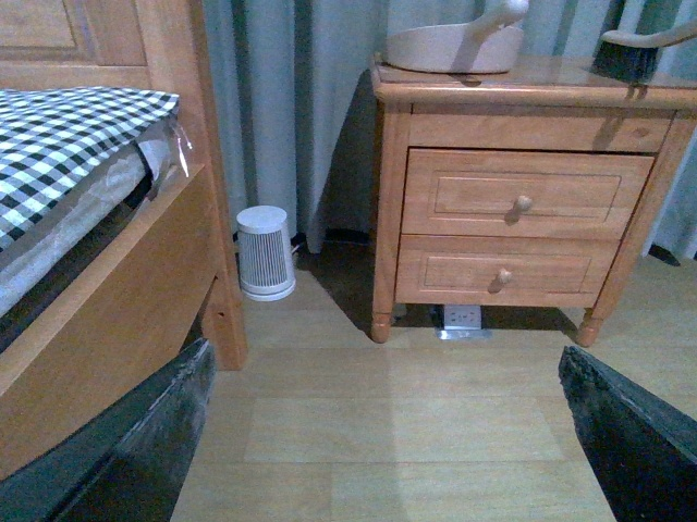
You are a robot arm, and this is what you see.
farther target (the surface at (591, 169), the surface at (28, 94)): The surface at (591, 169).
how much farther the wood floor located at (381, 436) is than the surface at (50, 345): 443 mm.
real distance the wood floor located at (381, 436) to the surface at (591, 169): 558 mm.
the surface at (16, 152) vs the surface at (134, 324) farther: The surface at (134, 324).
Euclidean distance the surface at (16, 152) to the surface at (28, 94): 198 mm.
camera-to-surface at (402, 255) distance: 788 mm.
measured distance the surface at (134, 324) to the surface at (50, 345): 106 mm.
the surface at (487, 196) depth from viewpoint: 719 mm.
